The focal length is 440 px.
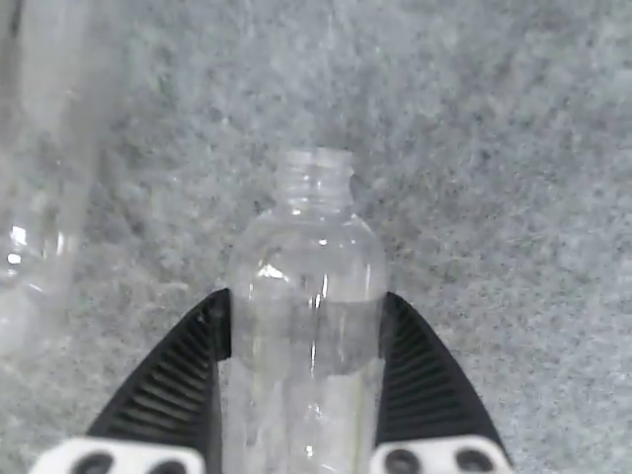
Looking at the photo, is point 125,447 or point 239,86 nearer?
point 125,447

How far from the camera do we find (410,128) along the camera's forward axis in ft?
0.499

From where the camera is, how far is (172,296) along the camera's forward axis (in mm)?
159

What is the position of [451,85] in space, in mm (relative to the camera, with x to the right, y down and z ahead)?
(43, -51, 150)

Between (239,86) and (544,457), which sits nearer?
(239,86)

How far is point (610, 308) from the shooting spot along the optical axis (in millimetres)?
170

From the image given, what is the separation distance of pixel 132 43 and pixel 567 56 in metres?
0.141

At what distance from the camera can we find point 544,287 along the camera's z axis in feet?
0.547

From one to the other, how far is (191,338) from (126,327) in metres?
0.064

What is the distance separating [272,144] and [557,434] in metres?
0.163

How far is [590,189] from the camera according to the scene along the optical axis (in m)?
0.159

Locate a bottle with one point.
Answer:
[307,268]

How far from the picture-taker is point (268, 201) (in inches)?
5.95

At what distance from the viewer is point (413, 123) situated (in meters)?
0.152

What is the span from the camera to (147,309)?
0.524 ft

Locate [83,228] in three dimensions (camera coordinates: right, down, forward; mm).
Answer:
(-82, -3, 152)

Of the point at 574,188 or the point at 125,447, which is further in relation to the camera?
the point at 574,188

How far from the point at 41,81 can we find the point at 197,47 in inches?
1.96
